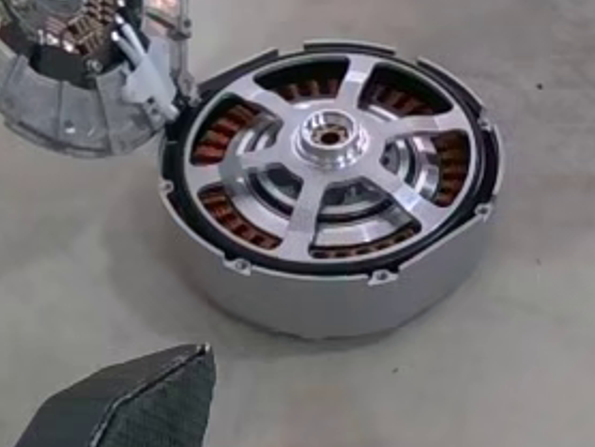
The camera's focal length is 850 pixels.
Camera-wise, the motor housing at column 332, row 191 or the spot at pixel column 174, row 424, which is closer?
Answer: spot at pixel column 174, row 424
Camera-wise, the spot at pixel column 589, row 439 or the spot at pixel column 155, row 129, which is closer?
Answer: spot at pixel column 589, row 439
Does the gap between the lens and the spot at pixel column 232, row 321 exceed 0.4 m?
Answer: nope
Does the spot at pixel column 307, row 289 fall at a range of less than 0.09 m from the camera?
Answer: nope
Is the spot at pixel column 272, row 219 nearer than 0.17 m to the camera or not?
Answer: nope
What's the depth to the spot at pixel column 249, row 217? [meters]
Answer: 0.221
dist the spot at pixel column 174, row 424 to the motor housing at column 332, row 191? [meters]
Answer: 0.137
